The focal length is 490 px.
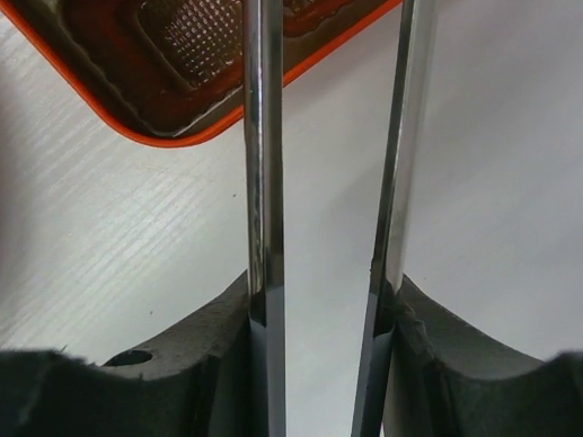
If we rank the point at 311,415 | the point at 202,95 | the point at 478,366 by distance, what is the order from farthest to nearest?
the point at 311,415 → the point at 202,95 → the point at 478,366

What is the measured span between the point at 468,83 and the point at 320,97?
0.06 metres

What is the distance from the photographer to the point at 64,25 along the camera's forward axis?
12.3 centimetres

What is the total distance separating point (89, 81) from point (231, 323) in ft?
0.24

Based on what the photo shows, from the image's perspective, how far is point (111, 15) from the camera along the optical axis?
0.506ft

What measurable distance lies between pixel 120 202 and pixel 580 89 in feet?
0.61

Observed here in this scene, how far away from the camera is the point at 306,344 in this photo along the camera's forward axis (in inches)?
8.88

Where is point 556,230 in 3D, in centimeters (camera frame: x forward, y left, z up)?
(20.8, -11.8, -0.5)

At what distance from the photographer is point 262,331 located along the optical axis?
10.3 centimetres

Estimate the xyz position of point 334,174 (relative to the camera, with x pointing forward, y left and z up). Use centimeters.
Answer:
(19.4, -1.7, 1.8)

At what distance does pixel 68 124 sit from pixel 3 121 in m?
0.02

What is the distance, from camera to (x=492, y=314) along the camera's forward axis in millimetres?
224

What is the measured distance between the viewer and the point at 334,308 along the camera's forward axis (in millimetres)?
219

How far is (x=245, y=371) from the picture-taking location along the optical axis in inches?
3.60

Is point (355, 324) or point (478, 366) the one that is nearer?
point (478, 366)

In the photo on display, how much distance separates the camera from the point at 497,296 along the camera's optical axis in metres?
0.22

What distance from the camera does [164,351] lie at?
0.258 ft

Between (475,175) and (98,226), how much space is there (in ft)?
0.50

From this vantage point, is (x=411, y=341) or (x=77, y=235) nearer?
(x=411, y=341)

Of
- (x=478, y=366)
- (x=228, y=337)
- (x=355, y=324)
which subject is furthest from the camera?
(x=355, y=324)

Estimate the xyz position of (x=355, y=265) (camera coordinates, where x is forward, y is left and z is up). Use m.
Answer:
(0.211, -0.028, -0.020)
